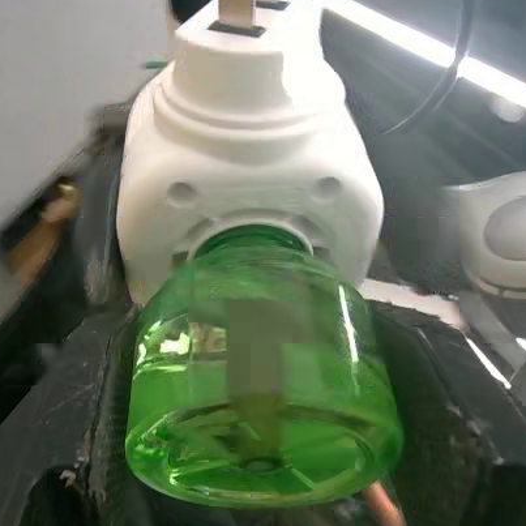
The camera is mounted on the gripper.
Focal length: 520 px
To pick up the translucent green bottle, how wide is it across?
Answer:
3.9 cm
